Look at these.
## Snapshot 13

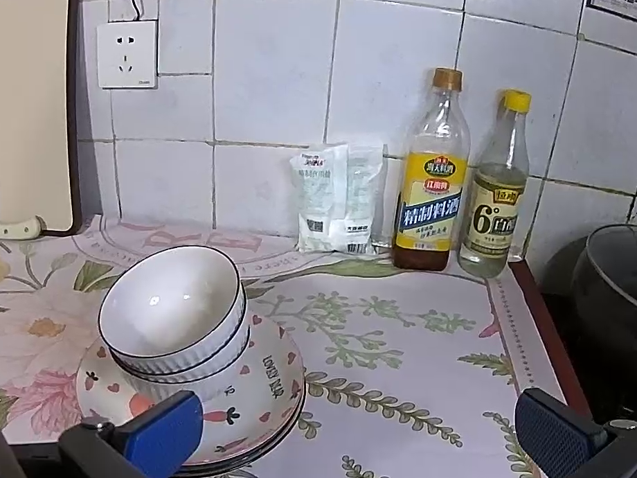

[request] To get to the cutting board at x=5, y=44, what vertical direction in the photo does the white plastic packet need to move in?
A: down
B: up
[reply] B
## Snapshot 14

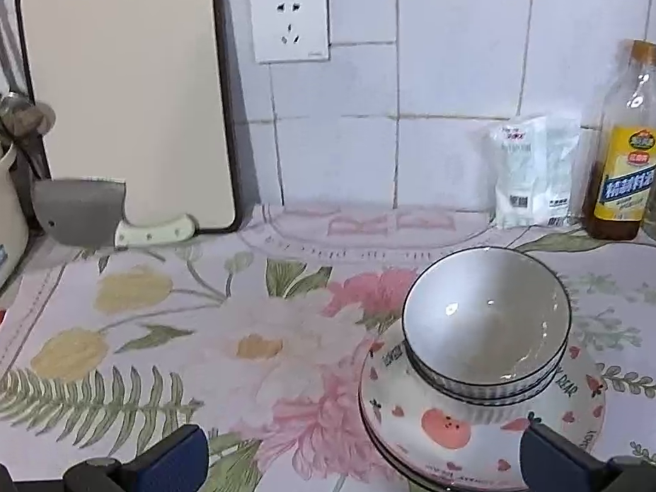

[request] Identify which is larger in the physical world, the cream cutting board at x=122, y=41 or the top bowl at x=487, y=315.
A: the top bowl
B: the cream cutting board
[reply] B
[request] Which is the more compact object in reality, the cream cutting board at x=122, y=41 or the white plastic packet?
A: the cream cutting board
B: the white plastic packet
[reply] B
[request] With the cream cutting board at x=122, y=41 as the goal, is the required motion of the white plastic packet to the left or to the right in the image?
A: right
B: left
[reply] B
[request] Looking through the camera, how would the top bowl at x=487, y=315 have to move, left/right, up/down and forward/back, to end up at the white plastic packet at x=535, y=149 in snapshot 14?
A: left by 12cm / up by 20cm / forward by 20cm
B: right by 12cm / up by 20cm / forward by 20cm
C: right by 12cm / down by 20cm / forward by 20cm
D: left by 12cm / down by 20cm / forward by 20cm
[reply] B
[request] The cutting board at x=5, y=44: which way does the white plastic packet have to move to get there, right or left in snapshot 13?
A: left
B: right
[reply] A
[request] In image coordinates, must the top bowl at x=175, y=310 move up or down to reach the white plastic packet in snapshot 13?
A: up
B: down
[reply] A
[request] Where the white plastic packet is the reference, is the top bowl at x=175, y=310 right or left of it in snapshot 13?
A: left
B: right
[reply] A
